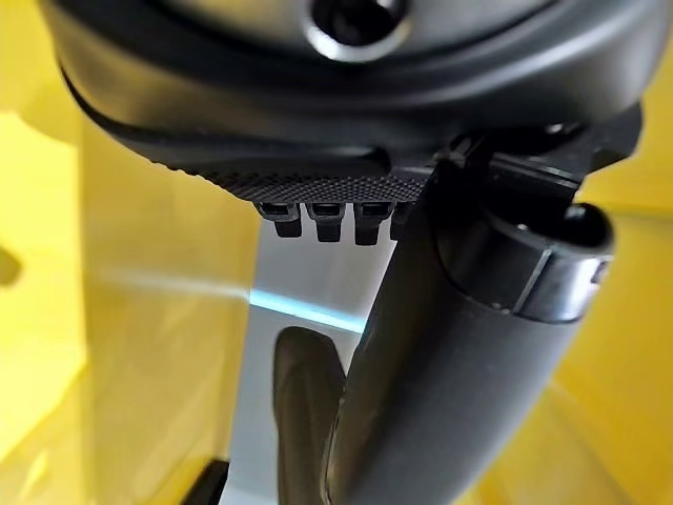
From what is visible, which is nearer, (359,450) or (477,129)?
(477,129)

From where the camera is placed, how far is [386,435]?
0.270ft

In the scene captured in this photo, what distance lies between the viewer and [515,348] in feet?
0.21

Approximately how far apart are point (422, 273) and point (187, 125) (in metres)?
0.05

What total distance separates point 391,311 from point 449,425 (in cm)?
3.0

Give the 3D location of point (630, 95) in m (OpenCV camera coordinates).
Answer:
(0.043, -0.026, 0.048)

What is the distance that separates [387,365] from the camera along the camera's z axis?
3.00 inches

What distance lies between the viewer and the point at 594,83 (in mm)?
47

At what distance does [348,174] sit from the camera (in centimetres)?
7.2

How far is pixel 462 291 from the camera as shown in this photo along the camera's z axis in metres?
0.06

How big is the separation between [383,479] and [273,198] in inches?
3.38

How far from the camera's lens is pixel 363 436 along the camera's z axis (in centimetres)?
8.8

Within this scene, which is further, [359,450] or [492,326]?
[359,450]

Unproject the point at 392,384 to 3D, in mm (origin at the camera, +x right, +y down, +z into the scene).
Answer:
(10, 29, 76)

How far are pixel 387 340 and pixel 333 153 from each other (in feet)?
0.14

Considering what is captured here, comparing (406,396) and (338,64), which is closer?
(338,64)

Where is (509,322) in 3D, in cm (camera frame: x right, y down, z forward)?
(3.0, 1.1, 6.1)

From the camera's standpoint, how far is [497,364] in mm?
65

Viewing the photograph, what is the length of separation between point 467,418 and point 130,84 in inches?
3.72

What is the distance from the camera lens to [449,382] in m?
0.07
